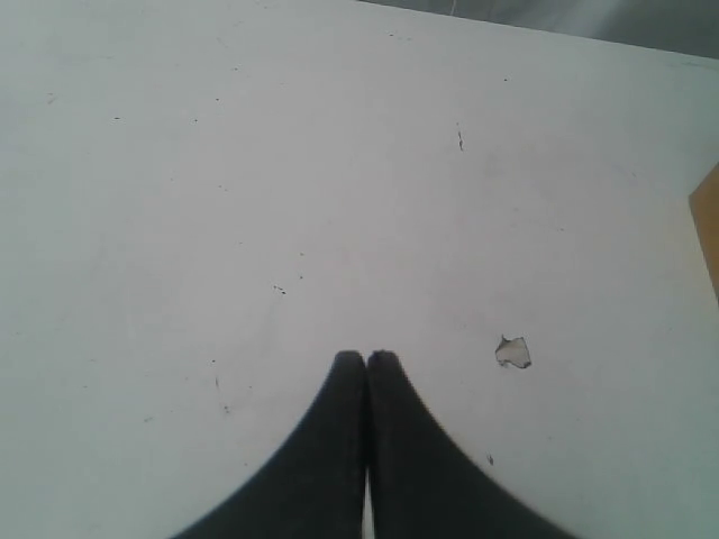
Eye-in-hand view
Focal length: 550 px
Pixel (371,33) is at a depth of 23.2 inches.
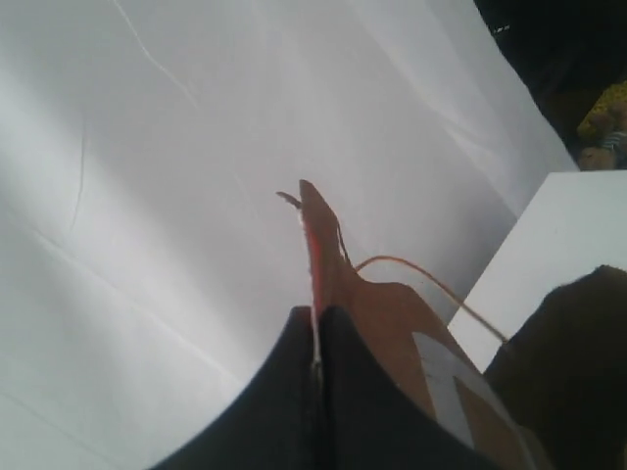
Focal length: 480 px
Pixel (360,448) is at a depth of 2.5 inches.
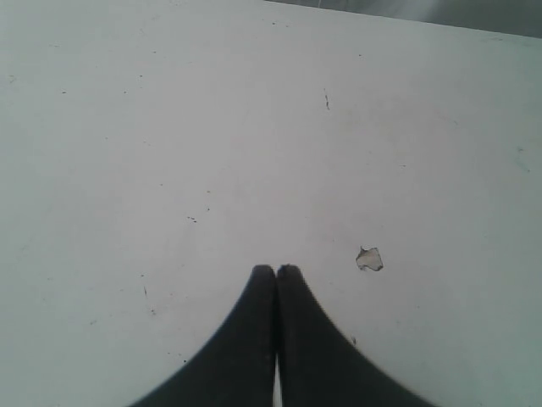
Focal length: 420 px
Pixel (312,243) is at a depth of 12.2 inches.
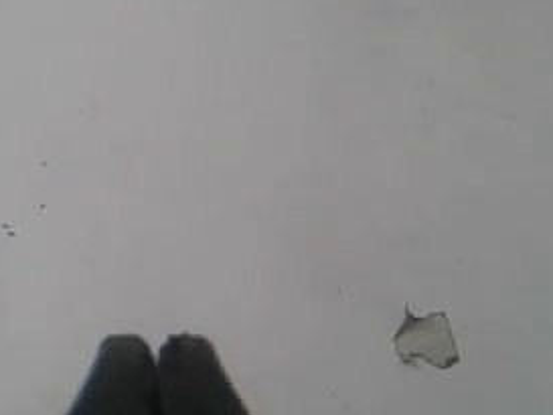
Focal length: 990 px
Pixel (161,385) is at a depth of 4.0 inches.
